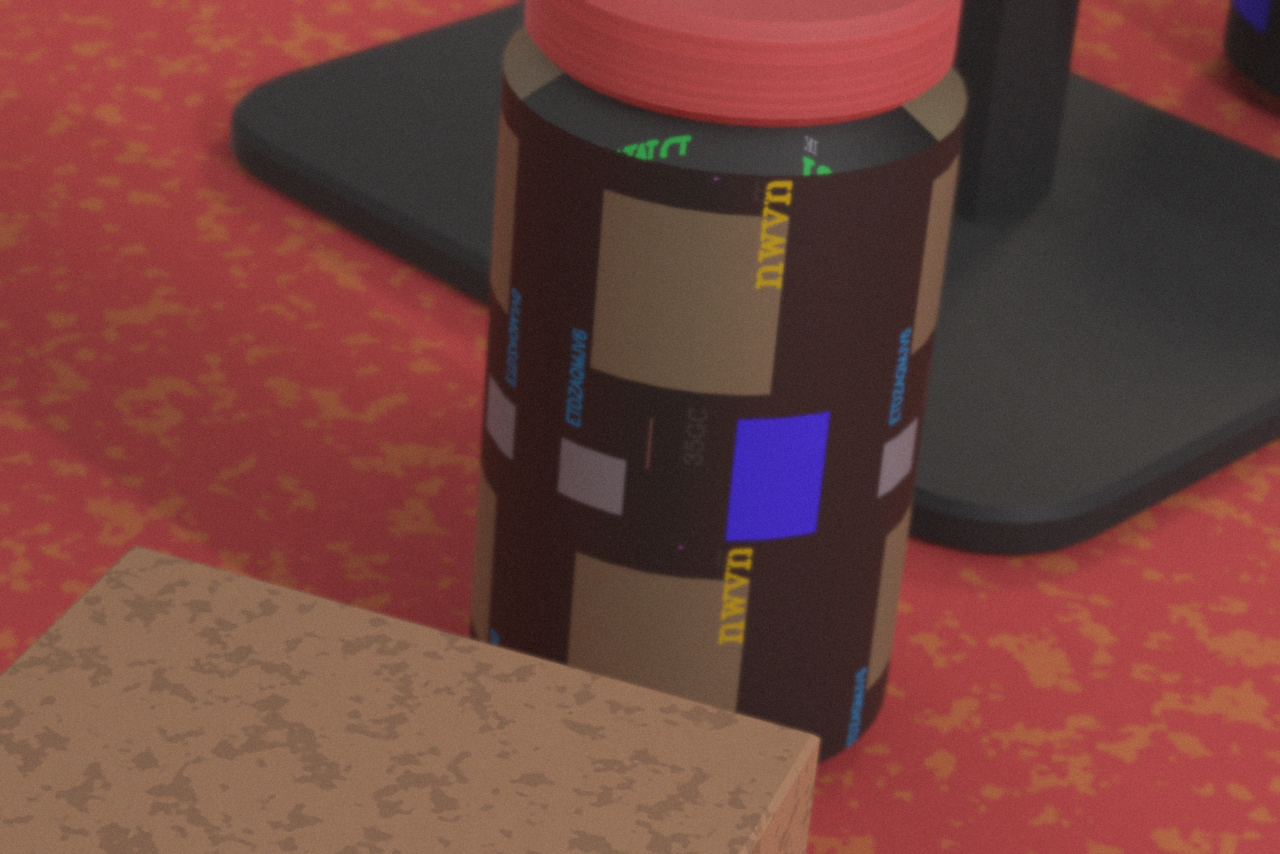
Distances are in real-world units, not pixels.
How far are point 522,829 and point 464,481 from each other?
22.7cm

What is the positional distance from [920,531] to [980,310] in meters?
0.072

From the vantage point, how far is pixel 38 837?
33.3cm

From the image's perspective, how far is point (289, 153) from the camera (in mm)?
651

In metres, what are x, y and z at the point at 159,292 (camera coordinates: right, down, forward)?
(-0.091, -0.025, 0.617)

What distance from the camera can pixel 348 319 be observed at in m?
0.613

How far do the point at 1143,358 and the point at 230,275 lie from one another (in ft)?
0.570

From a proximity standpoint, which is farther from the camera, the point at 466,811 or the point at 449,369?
the point at 449,369

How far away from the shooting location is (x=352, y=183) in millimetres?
641

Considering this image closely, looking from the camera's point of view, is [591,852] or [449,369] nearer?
[591,852]

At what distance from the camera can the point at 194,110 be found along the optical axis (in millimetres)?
689

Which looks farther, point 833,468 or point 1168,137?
point 1168,137

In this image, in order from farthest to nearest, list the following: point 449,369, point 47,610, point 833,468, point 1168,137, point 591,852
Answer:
point 1168,137 > point 449,369 > point 47,610 > point 833,468 > point 591,852

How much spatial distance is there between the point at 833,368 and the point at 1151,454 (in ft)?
0.445

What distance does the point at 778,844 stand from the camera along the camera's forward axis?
35.3 centimetres

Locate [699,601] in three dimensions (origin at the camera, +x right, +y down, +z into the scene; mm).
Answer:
(9, 25, 466)

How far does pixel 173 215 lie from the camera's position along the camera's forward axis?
25.41 inches

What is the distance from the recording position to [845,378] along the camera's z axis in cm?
45.4

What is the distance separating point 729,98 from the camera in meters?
0.430

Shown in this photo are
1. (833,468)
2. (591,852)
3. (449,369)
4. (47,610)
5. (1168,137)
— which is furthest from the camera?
(1168,137)

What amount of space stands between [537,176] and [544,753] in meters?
0.118

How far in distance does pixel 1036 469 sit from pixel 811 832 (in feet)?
0.343

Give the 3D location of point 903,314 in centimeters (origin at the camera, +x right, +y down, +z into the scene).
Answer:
(3.7, -1.6, 45.6)
